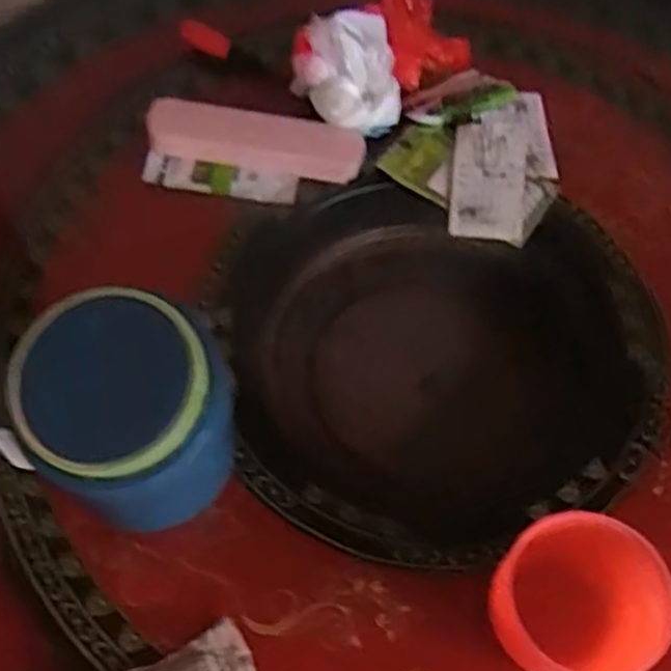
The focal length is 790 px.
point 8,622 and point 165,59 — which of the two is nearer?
point 8,622

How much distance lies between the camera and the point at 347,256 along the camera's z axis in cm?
75.5

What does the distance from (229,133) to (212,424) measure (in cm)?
33.7

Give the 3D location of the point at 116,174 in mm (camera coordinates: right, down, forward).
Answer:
(-198, -143, 732)

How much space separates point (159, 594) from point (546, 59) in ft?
2.07

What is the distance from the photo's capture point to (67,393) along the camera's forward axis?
1.752ft

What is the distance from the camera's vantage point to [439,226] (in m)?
0.76

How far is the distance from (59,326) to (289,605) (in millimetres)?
254

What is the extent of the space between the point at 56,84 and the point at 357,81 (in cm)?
29.0

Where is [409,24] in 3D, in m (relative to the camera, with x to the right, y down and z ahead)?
(0.067, -0.287, 0.790)

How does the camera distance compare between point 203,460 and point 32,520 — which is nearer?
point 203,460

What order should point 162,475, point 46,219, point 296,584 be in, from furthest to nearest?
point 46,219 → point 296,584 → point 162,475

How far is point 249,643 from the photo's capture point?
1.785 ft

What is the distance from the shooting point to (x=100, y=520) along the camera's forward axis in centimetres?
57.5

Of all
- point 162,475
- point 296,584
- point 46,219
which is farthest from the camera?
point 46,219

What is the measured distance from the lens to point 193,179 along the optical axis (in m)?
0.73

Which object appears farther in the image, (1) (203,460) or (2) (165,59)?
(2) (165,59)

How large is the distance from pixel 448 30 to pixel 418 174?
0.540 ft

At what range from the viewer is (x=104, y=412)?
546 mm

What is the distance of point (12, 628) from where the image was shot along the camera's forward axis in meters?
0.59

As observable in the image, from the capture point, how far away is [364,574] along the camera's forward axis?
0.58m

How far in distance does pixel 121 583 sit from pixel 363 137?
1.444 ft

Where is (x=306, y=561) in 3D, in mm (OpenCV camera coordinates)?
(-22, 169, 578)
